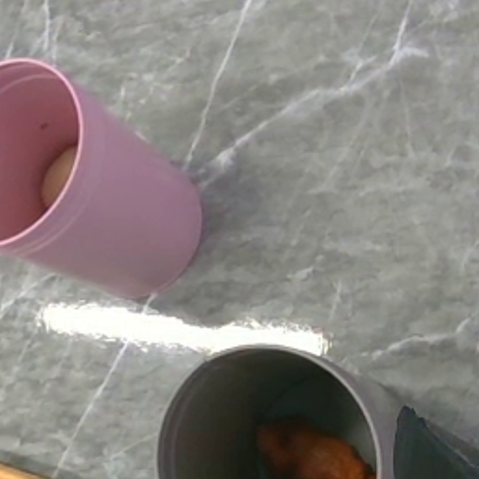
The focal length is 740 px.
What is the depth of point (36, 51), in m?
0.600
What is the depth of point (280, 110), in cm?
51.0
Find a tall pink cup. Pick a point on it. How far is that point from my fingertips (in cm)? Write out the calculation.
Where the fingertips would meet: at (179, 428), depth ≈ 14.9 cm
Tall pink cup: at (120, 230), depth ≈ 43.4 cm
Ahead = object depth - fingertip depth = 43.4 - 14.9 = 28.5 cm
Right of the fingertips ≈ -4.5 cm
Down from the fingertips ≈ -8.2 cm
Distance = sqrt(ahead^2 + right^2 + down^2) = sqrt(28.5^2 + (-4.5)^2 + (-8.2)^2) = 30.0 cm
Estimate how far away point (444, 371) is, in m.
0.445
